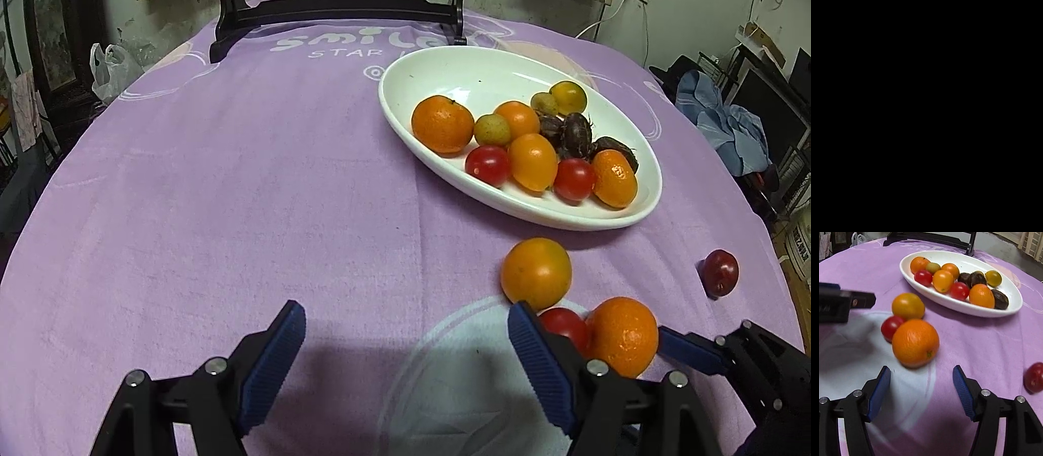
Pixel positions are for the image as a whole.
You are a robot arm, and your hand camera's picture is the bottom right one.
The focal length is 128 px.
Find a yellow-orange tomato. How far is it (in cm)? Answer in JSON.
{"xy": [908, 306], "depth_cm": 14.5}
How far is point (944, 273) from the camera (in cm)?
18.5
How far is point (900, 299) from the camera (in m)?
0.15
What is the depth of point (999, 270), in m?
0.31
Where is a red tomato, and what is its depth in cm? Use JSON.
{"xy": [891, 327], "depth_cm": 13.0}
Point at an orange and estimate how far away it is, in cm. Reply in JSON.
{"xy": [915, 343], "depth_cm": 10.4}
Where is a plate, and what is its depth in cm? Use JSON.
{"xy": [1013, 291], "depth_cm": 21.5}
